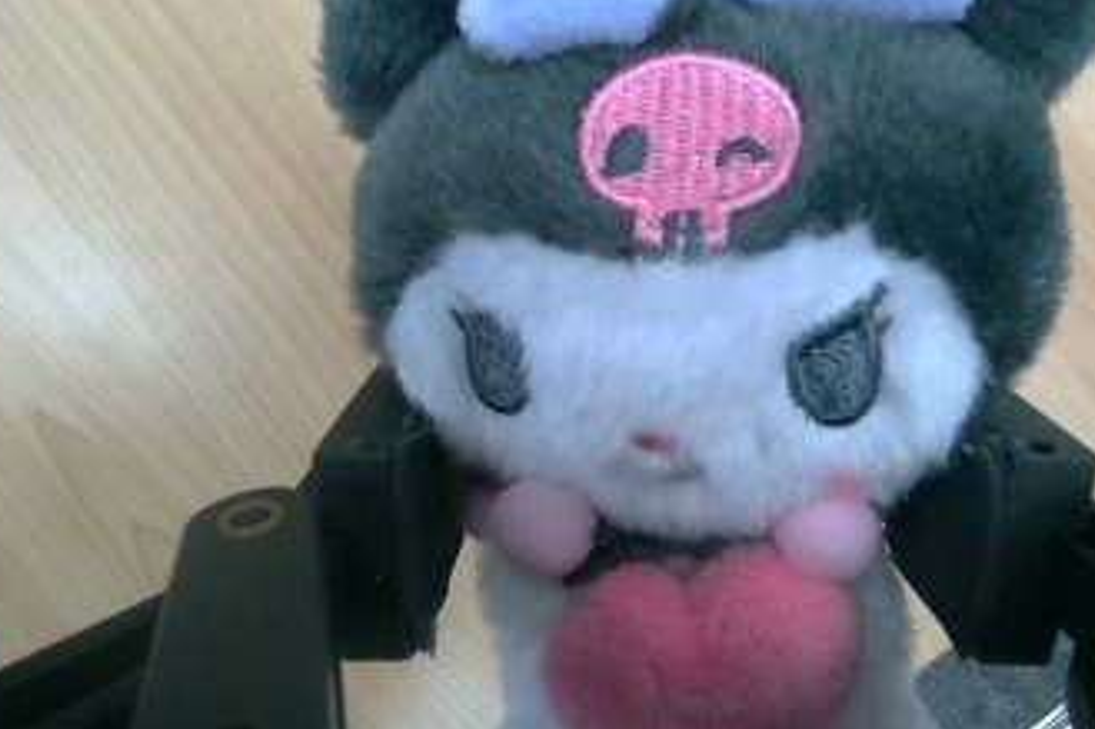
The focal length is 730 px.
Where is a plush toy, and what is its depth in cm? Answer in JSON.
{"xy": [713, 221], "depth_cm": 6.4}
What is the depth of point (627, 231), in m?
0.07
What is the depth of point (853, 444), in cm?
7.1
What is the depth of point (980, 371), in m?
0.07
